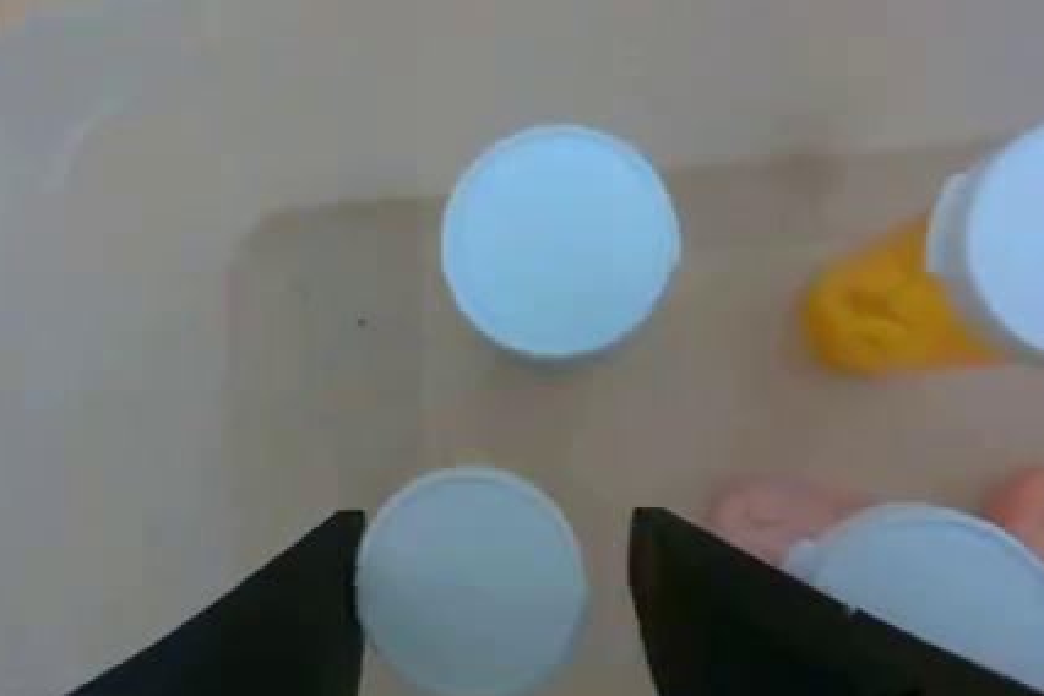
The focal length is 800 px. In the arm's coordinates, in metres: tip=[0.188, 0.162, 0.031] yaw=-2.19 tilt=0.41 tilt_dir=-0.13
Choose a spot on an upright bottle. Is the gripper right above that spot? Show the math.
Upright bottle: pixel (469, 582)
Going straight down, the gripper lands at: (497, 540)
Error right in the image ≈ -0.001 m
Error up in the image ≈ -0.002 m
Image right, in the arm's axes = (cos(yaw), sin(yaw)) = (cos(-2.19), sin(-2.19)) = (-0.580, -0.814)
Image up, in the arm's axes = (-sin(yaw), cos(yaw)) = (0.814, -0.580)
Move = error right × image right + error up × image up = -0.001 × (-0.580, -0.814) + (-0.002) × (0.814, -0.580) = (-0.001, 0.002) m
New position = tip + move = (0.188, 0.162) + (-0.001, 0.002) = (0.187, 0.164) m
Length of the move = √((-0.001)² + 0.002²) = 0.002 m
Lined up (within 0.02 m)? 0.002 < 0.02, so yes
